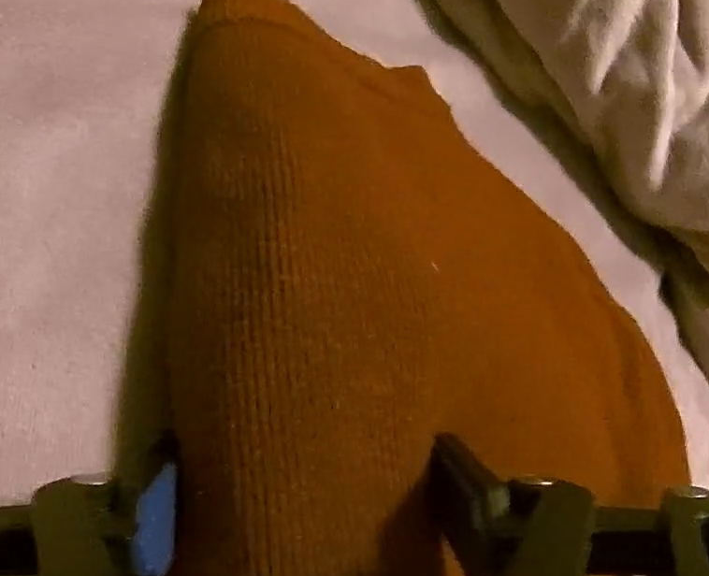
[request] Quick one: depth of the point at (264, 13)?
[reply] 20.7 centimeters
[request] What's the depth to the point at (663, 201)?
[reply] 43.3 centimeters
[request] Find the distance between the point at (204, 540) and the camera.
[reply] 11.5 centimeters
[request] Give me the range from the camera to the point at (560, 70).
[reply] 37.5 centimeters
[request] what depth is the point at (471, 91) at
[reply] 35.7 centimeters
[request] Compute the norm of the vector from the point at (204, 540) to the point at (471, 91).
[reply] 29.7 centimeters
[request] Camera-to-point at (76, 354) range?
[reply] 14.5 centimeters
[request] Measure how far the point at (663, 201) and the point at (560, 70) are from each other.
[reply] 12.4 centimeters
